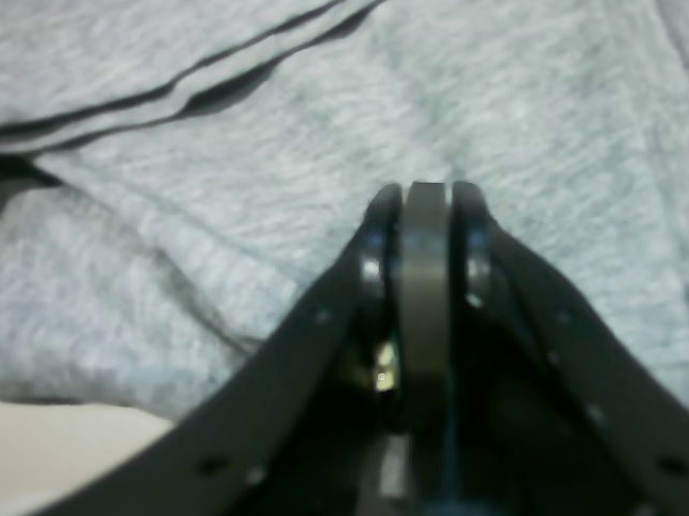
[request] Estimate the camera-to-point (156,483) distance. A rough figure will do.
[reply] ~6 centimeters
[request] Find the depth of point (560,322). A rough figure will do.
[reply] ~8 centimeters
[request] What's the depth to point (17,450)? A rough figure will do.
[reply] ~12 centimeters
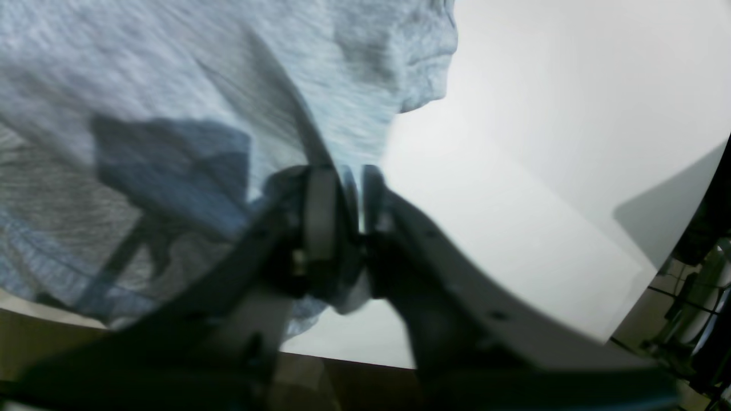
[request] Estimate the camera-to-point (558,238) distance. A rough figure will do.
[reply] ~25 centimeters
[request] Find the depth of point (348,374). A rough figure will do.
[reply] ~22 centimeters
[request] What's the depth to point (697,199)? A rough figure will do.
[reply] ~30 centimeters
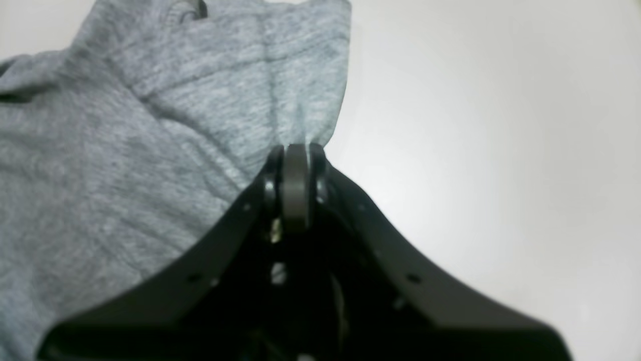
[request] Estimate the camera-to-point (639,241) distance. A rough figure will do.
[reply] ~10 centimeters
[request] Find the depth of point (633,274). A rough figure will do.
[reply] ~10 centimeters
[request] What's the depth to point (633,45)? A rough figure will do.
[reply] ~11 centimeters
